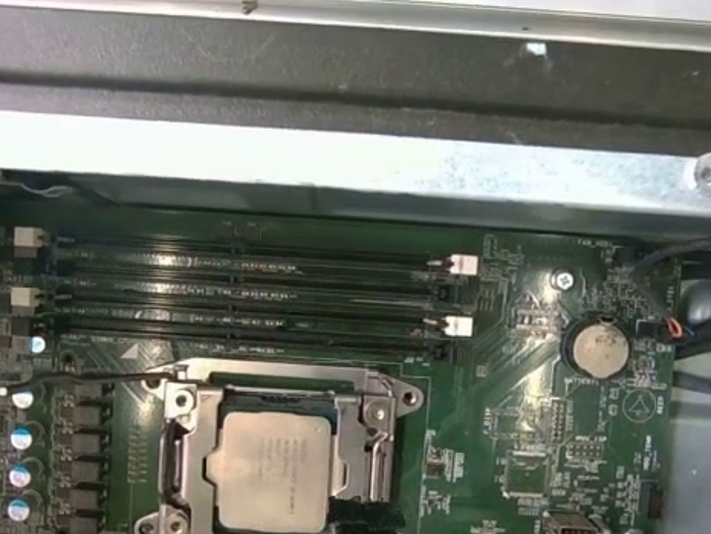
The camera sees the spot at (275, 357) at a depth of 0.22 m.
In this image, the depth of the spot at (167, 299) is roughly 0.22 m.
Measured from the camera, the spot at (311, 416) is 0.21 m away.
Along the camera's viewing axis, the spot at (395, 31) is 0.07 m out.
